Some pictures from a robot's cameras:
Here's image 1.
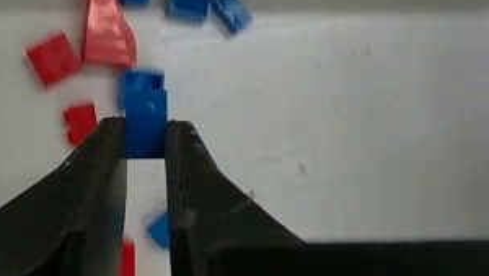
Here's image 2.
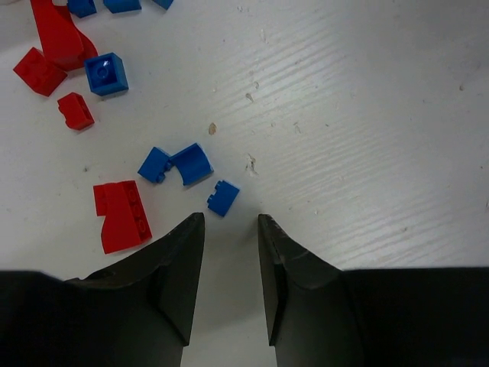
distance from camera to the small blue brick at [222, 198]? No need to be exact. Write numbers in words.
fifteen centimetres
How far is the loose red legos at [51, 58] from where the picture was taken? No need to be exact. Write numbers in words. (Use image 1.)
twenty-three centimetres
